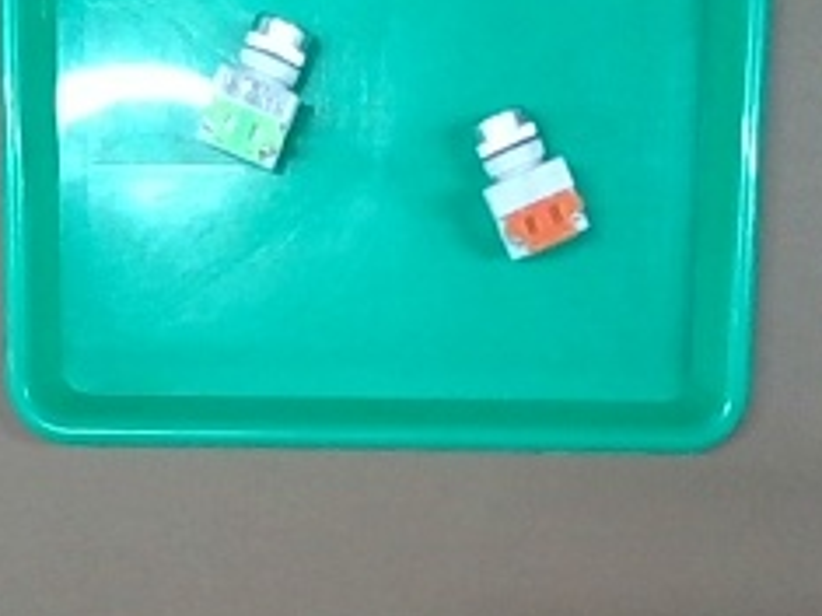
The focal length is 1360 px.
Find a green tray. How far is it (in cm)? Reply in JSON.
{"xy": [390, 355], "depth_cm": 63.8}
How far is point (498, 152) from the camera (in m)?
0.598
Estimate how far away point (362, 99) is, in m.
0.619
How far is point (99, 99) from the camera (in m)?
0.618
